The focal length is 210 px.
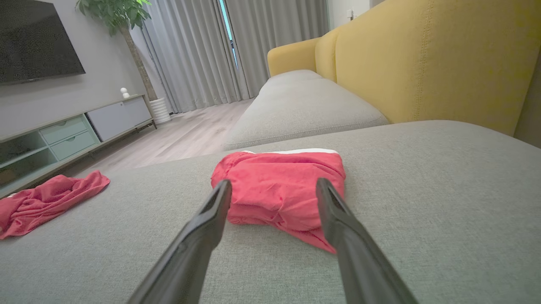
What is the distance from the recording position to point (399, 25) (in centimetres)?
55.8

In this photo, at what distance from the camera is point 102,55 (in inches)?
103.72

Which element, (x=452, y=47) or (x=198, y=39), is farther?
(x=198, y=39)

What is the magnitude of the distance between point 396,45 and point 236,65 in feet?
11.29

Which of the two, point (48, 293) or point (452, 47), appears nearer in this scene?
point (48, 293)

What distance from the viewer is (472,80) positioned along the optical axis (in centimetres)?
48.8

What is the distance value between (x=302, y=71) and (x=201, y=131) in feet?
4.27

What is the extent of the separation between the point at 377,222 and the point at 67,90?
317.2cm

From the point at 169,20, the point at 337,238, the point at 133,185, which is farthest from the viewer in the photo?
the point at 169,20

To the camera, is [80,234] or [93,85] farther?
[93,85]

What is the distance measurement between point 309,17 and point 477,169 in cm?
372.3

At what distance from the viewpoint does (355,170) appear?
0.30 m

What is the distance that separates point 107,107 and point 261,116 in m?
2.33

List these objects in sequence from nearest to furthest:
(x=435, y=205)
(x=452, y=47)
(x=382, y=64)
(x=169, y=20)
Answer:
(x=435, y=205) → (x=452, y=47) → (x=382, y=64) → (x=169, y=20)

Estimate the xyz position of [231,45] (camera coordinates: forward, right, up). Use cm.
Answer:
(343.8, -65.1, 205.2)

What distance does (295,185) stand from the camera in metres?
0.22

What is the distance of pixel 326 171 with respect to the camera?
243mm

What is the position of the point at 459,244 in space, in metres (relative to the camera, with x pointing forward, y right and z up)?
(0.180, 0.170, -0.068)

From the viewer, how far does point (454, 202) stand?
22.0 centimetres

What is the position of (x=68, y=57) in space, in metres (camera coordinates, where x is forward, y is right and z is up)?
(2.126, -2.173, 1.205)

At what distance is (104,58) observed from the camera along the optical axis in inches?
104.86

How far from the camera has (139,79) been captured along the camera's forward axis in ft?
10.61

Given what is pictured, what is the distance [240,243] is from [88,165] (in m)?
2.64
